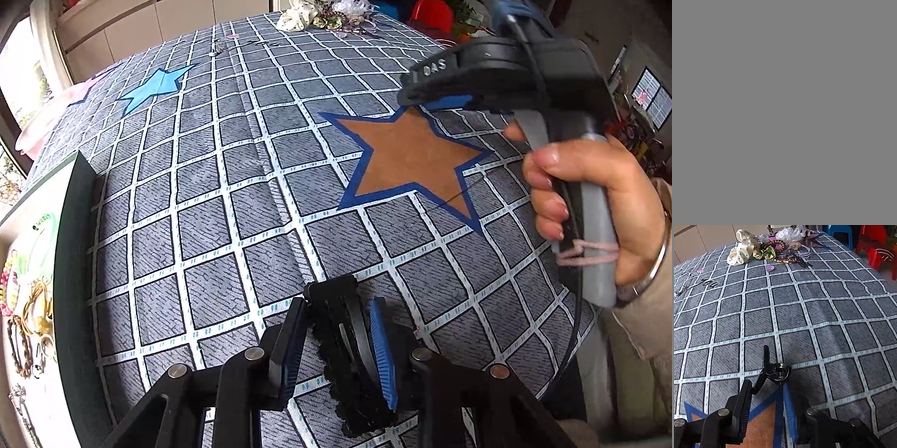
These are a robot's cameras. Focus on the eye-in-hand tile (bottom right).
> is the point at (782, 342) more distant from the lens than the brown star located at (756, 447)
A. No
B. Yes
B
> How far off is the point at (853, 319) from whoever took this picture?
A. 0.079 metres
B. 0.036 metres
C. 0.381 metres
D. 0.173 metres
D
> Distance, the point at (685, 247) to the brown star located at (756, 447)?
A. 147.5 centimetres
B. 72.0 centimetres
A
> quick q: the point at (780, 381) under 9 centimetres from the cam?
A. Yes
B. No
B
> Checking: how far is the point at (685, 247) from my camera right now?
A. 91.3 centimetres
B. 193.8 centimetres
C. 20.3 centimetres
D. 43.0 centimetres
A
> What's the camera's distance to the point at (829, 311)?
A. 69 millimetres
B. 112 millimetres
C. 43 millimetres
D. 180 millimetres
D
